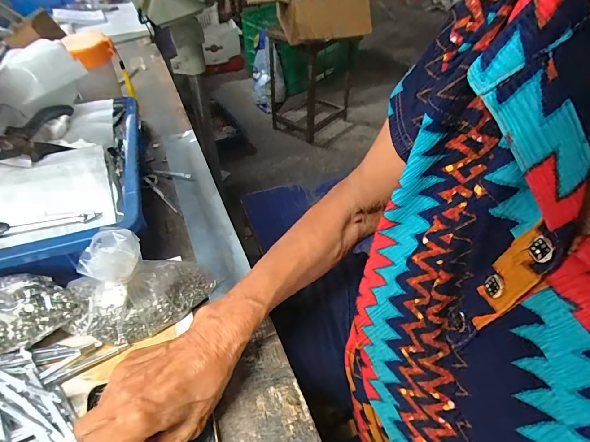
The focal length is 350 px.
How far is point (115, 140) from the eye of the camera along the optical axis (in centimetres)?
44.0

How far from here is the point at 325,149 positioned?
171.3 centimetres

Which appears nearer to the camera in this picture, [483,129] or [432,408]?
[483,129]

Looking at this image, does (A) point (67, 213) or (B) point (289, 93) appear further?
(B) point (289, 93)

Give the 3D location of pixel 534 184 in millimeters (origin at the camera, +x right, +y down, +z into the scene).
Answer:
(102, -16, 157)

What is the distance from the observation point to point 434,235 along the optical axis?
243mm

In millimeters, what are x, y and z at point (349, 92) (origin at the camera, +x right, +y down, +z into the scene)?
(286, -684, 1879)

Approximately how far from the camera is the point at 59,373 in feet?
0.945

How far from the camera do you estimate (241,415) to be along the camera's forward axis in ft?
0.907

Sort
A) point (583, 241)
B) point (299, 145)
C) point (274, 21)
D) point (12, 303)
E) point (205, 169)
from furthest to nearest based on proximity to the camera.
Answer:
point (274, 21), point (299, 145), point (205, 169), point (12, 303), point (583, 241)

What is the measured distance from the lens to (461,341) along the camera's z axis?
21.4cm

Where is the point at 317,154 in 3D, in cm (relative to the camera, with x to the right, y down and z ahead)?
(10.3, -31.7, 168.3)

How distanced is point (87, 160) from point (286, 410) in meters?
0.308

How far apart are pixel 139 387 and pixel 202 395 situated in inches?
1.63

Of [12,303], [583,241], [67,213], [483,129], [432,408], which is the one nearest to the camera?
[583,241]

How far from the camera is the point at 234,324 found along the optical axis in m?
0.260

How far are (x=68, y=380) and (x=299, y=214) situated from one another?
3.306ft

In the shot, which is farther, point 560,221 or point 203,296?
point 203,296

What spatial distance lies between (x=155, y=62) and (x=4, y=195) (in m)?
0.633

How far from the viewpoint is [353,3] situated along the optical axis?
122.9cm

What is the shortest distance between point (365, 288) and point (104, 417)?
0.714 ft

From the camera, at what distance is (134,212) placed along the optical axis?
1.088ft

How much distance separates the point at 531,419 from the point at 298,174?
4.721 feet
